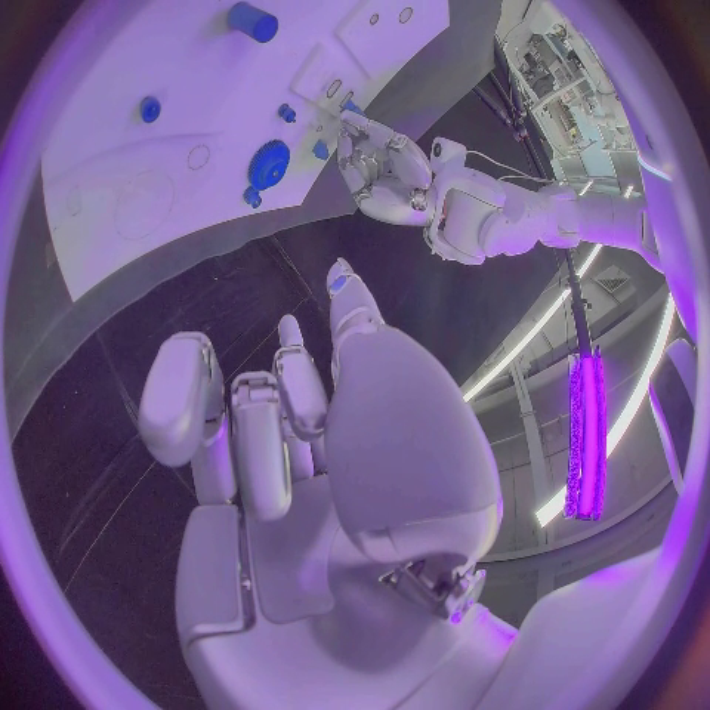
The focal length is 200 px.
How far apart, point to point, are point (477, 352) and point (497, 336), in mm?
My estimate is 167 millimeters.

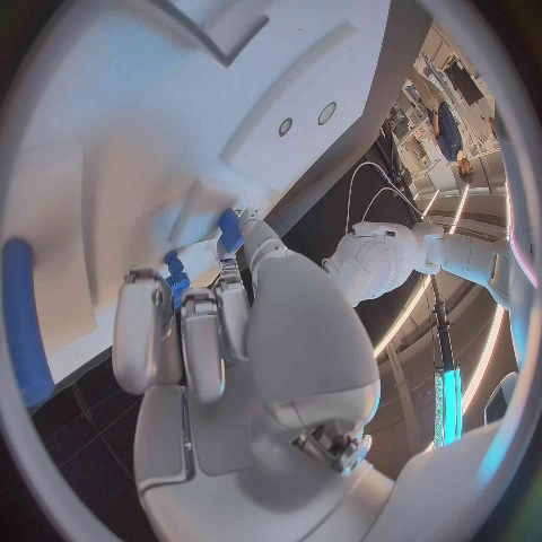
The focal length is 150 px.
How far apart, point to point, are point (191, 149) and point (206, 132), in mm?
My estimate is 10 millimeters.

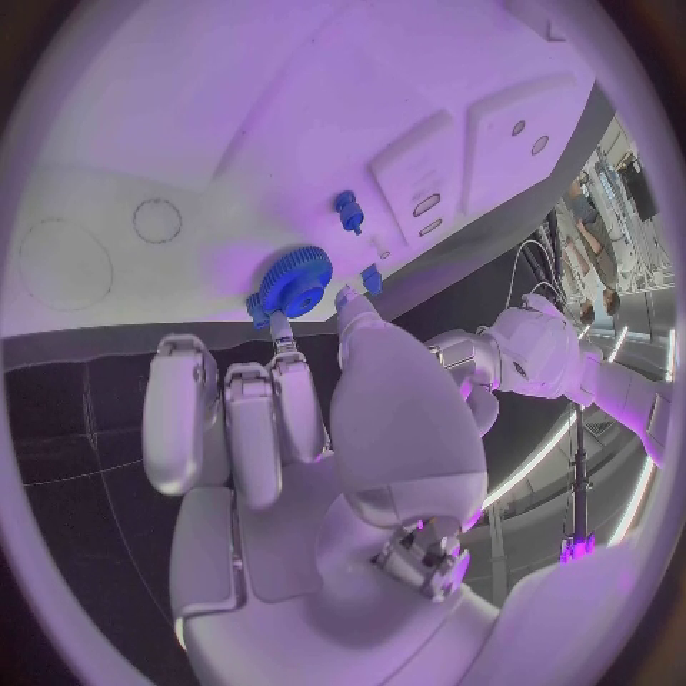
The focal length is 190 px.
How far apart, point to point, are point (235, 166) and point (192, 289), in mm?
My estimate is 84 millimeters.

